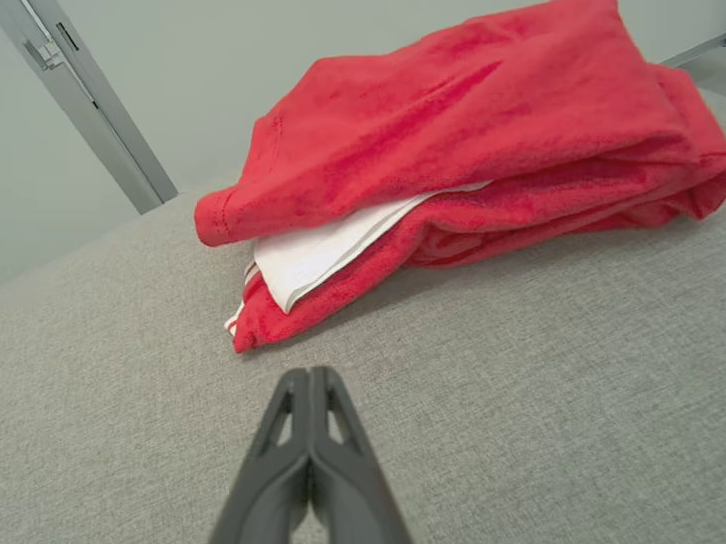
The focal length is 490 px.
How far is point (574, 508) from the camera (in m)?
0.151
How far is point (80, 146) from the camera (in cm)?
66.4
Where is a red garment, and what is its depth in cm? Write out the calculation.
Location: (462, 152)
Opposite edges: (196, 231), (694, 85)
Apparent size = √((694 - 196)² + (231 - 85)²) = 519 px
Real size ≈ 21.6 cm
Depth = focal length · real size / apparent size = 490 · 21.6 / 519 = 20.4 cm
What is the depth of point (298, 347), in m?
0.233
